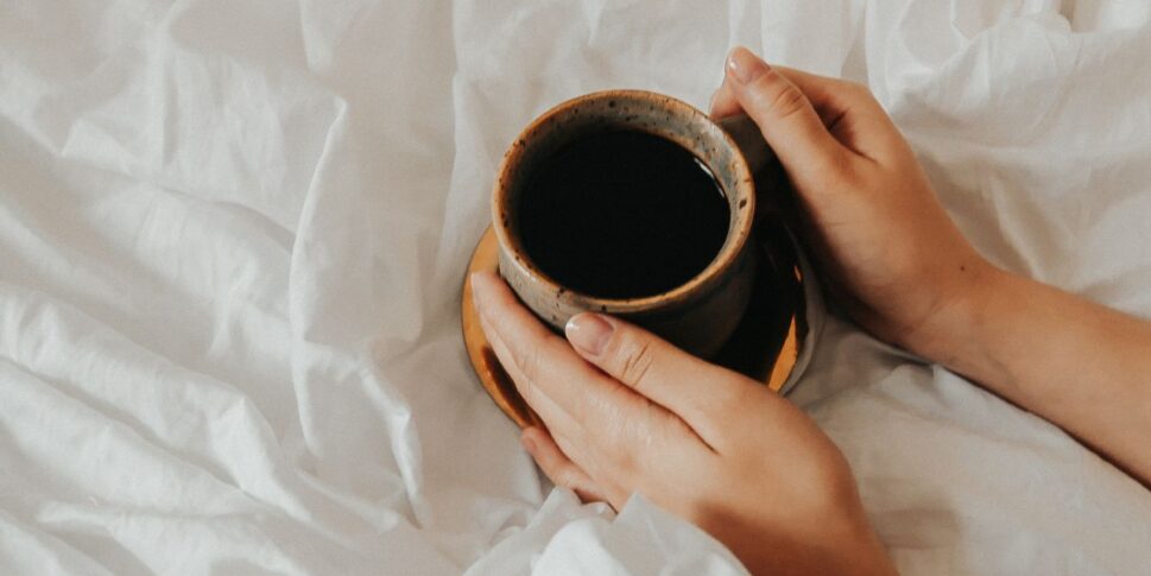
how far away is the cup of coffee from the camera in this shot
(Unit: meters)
Approximately 0.516m.
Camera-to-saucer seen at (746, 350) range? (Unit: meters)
Approximately 0.563m.
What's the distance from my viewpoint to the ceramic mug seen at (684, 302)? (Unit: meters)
Approximately 0.485m.
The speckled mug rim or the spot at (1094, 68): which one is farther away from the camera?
The spot at (1094, 68).
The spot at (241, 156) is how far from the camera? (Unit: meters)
Approximately 0.574m.
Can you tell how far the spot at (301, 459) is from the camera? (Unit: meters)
Approximately 0.544m.
